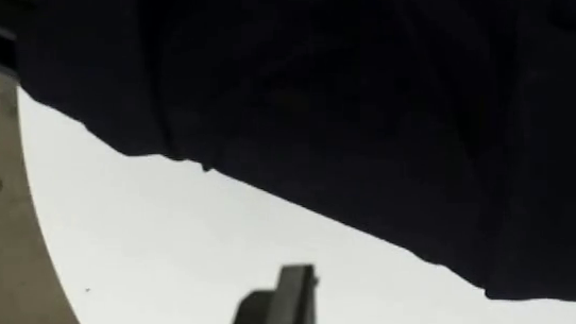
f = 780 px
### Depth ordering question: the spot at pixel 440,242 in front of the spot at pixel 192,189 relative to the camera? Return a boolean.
true

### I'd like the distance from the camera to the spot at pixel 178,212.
approx. 60.2 cm

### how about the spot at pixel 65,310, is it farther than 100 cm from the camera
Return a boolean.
true

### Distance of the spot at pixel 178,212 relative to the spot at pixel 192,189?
approx. 2.5 cm

